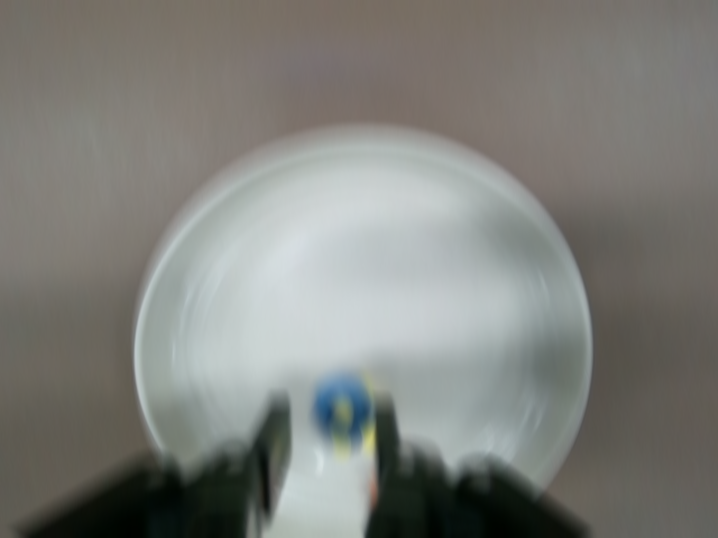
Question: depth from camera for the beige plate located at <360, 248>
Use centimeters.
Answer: 20.0 cm

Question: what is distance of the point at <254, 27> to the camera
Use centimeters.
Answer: 18.6 cm

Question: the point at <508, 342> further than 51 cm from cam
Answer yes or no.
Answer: no

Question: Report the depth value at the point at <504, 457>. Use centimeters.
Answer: 21.2 cm

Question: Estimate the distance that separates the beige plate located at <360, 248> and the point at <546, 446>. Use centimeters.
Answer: 12.8 cm

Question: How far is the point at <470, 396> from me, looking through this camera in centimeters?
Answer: 21.4 cm

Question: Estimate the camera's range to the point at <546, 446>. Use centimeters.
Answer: 20.3 cm

